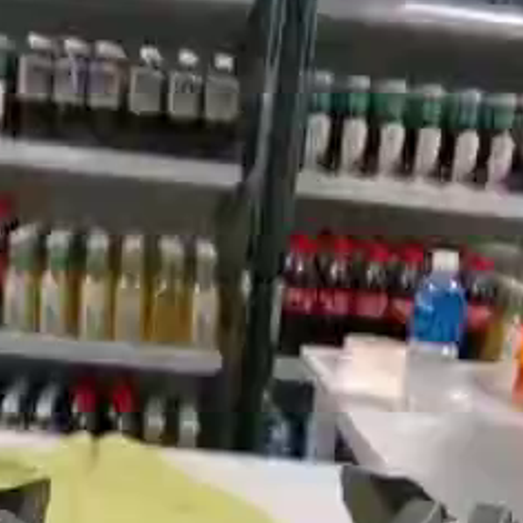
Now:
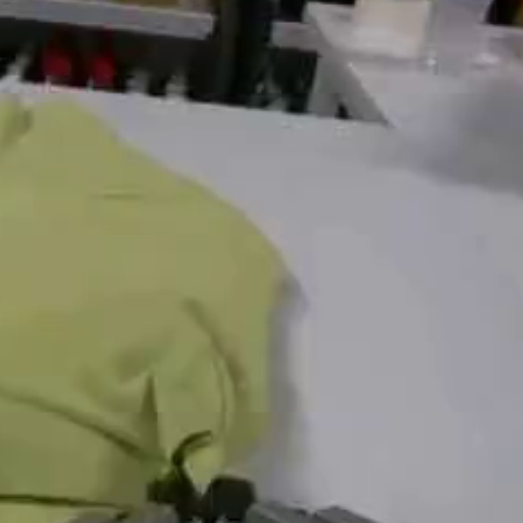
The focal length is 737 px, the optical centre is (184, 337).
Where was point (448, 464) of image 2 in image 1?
out of view
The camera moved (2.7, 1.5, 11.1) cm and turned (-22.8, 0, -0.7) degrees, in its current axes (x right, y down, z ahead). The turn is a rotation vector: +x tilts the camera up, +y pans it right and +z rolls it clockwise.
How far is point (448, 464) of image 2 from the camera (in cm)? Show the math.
In image 1: out of view, so can't triangulate
Estimated depth ≈ 26.6 cm
